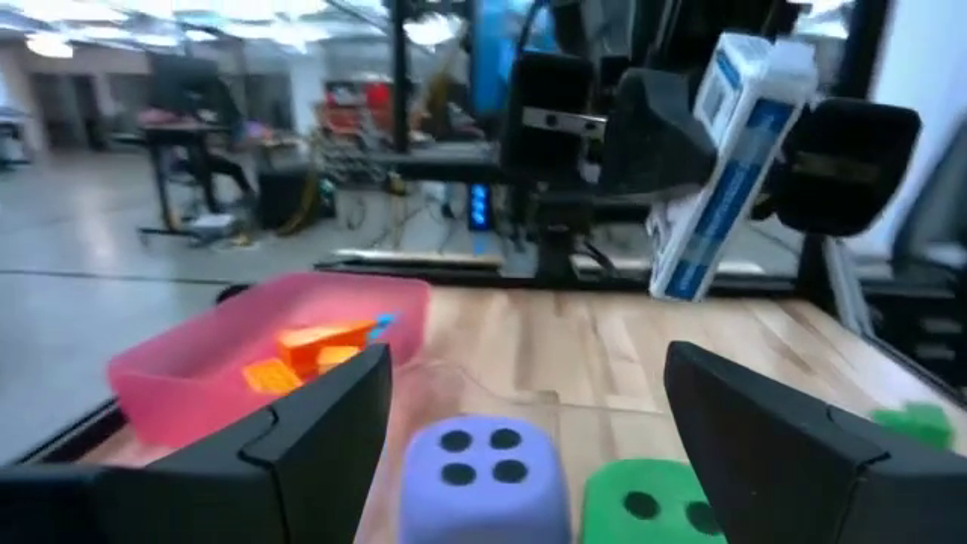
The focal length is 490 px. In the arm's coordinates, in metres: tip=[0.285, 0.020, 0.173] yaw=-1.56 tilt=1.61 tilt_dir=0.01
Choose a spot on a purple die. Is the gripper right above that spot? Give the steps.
Purple die: pixel (481, 472)
Spot straight below the gripper: below the image
Error right in the image ~ -0.014 m
Error up in the image ~ 0.104 m
Image right, in the arm's axes = (cos(yaw), sin(yaw)) = (cos(-1.56), sin(-1.56)) = (0.011, -1.000)
Image up, in the arm's axes = (-sin(yaw), cos(yaw)) = (1.000, 0.011)
Move = error right * image right + error up * image up = -0.014 * (0.011, -1.000) + 0.104 * (1.000, 0.011) = (0.104, 0.015) m
Goal = tip + move = (0.285, 0.020) + (0.104, 0.015) = (0.389, 0.035) m
Length of the move = sqrt(0.104**2 + 0.015**2) = 0.105 m
Lined up (within 0.02 m)? 0.105 >= 0.02, so no
